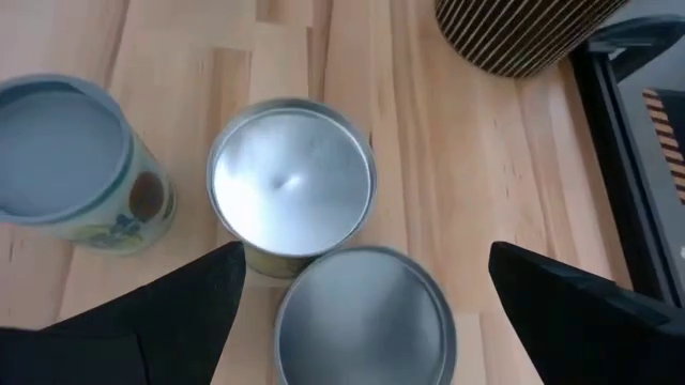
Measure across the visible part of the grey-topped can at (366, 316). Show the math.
Real span ≈ 6.7 cm
Edge pixels: (277, 316), (452, 316)
Apparent span = 452 − 277 = 175 px
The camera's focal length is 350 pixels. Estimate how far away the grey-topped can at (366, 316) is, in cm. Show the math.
Distance = focal length × real span / apparent span = 350 × 6.7 / 175 = 13.4 cm
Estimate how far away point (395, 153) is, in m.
0.264
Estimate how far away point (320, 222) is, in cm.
14.0
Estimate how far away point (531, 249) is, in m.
0.259
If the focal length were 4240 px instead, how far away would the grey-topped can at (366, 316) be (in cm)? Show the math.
Distance = focal length × real span / apparent span = 4240 × 6.7 / 175 = 162.3 cm
